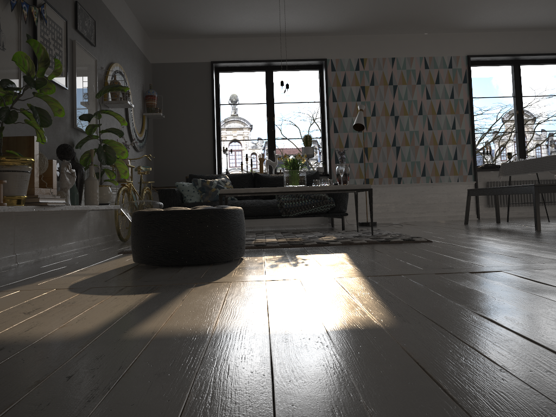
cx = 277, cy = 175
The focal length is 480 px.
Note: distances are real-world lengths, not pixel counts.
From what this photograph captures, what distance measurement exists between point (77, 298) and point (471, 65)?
7583 mm

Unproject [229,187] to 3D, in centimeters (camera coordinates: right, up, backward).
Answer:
(-62, -15, -618)

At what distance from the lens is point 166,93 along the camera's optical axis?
7.52 metres

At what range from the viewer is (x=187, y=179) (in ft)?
23.3

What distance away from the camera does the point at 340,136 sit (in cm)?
758

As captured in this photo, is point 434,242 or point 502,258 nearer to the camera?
point 502,258

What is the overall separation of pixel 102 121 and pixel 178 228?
2.80m

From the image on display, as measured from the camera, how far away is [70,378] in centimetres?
101

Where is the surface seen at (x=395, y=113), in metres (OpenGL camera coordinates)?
(1.87, 0.99, -7.63)

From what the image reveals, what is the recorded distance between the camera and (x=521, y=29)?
25.2ft

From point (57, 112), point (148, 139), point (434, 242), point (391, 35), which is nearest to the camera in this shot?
point (57, 112)

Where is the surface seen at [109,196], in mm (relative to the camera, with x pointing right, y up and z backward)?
(-1524, -186, -4342)

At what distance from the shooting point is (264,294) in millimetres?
1871

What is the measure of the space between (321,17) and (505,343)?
6.33 metres

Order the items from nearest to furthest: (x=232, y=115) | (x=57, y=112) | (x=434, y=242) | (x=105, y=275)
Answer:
(x=105, y=275) → (x=57, y=112) → (x=434, y=242) → (x=232, y=115)

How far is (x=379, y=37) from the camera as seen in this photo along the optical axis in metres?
7.70

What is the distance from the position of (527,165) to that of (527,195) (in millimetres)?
2288

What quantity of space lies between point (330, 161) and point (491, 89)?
36.8 metres

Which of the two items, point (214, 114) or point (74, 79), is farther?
point (214, 114)

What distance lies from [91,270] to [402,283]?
183cm

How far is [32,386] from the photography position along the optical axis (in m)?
0.97

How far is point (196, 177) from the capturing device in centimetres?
637

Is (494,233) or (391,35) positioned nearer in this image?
(494,233)
